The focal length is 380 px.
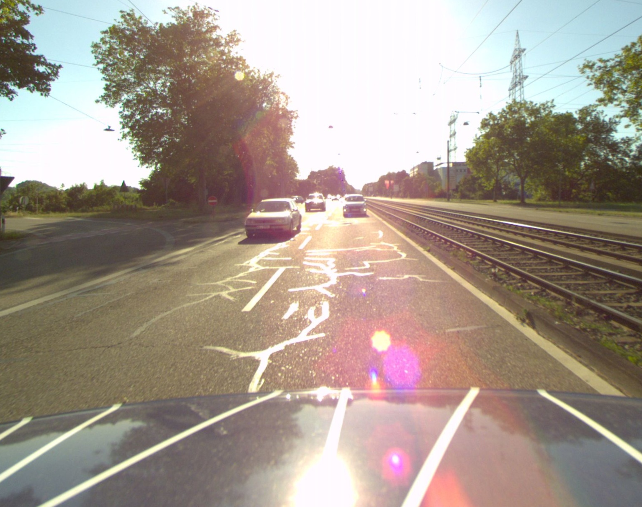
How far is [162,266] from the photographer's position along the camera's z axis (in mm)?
10036

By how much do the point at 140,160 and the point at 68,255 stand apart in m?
24.5

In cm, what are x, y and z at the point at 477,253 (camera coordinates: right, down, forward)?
(453, -3, 1074)

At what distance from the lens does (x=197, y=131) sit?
88.8 ft

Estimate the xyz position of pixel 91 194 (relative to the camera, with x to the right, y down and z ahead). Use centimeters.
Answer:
(-3125, -838, 5396)

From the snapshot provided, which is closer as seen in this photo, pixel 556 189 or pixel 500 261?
pixel 500 261

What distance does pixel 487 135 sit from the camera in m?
46.1

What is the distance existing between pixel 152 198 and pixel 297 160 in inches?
1113

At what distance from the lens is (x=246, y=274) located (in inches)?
335

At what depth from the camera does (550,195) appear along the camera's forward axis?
65.4 meters

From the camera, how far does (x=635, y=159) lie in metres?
52.1

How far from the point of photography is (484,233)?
14137 millimetres

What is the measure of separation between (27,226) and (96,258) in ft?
68.0

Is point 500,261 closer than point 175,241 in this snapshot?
Yes

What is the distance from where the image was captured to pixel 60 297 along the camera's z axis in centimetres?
735

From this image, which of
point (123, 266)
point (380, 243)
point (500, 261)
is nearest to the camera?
point (500, 261)

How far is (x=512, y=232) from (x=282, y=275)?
38.3 feet

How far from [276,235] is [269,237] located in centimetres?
26

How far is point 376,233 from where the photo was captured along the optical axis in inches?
601

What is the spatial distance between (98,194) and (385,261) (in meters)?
57.0

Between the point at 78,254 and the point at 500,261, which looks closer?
the point at 500,261

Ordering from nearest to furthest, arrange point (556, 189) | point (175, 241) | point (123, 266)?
point (123, 266), point (175, 241), point (556, 189)

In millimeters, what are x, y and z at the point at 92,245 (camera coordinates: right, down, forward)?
(-8807, -407, 15633)
